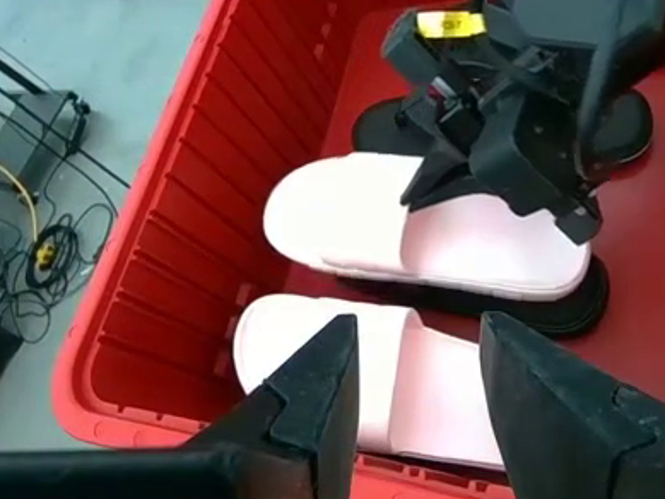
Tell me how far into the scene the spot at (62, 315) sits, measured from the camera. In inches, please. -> 83.7 inches
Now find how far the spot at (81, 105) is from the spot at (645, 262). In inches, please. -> 105.5 inches
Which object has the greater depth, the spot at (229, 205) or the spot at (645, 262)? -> the spot at (229, 205)
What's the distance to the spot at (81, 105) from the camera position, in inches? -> 102.7 inches
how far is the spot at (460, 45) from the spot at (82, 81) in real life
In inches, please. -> 114.3 inches
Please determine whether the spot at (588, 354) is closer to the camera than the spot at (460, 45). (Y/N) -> N
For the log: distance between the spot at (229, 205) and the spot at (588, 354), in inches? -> 12.9 inches
